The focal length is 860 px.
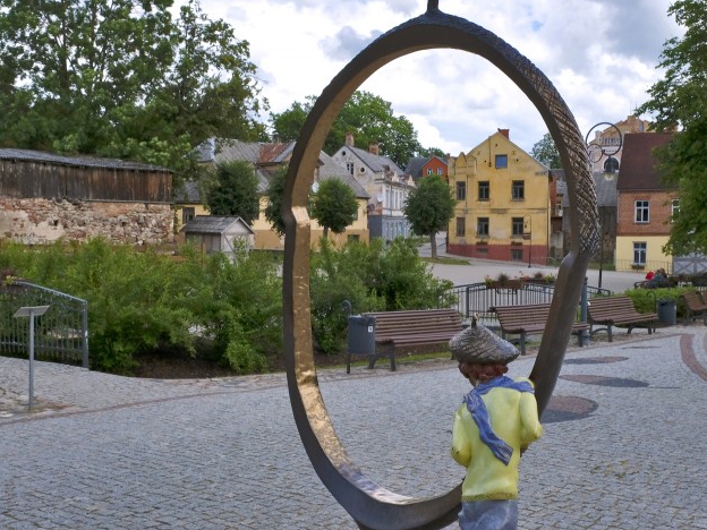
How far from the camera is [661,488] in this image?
656 cm

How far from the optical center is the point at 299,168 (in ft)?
19.3

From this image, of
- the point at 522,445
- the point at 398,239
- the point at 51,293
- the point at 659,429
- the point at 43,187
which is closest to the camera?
the point at 522,445

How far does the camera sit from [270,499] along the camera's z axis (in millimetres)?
6325

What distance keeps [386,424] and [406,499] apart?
13.7 ft

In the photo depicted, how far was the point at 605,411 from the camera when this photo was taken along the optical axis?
9.79 meters

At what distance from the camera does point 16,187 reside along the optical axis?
112ft

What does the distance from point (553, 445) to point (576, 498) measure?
1715 mm

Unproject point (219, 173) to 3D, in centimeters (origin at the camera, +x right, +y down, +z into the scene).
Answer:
(-807, -547, 5169)

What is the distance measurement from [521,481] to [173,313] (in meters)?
8.17

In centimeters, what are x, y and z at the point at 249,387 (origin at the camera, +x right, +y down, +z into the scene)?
(-147, 174, 1208)

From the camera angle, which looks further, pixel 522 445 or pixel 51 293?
pixel 51 293

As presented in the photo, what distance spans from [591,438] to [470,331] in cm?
461

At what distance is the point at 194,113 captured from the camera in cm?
3866

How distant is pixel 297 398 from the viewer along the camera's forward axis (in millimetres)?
5711

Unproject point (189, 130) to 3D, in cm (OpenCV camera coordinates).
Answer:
(-741, -606, 3895)

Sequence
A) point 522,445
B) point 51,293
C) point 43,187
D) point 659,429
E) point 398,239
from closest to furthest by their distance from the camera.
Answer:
1. point 522,445
2. point 659,429
3. point 51,293
4. point 398,239
5. point 43,187

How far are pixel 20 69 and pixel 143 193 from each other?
302 inches

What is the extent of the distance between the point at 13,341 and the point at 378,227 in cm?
6377

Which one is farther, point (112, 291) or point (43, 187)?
point (43, 187)

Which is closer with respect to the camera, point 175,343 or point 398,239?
point 175,343

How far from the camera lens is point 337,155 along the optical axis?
80268mm

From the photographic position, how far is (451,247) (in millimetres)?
65380
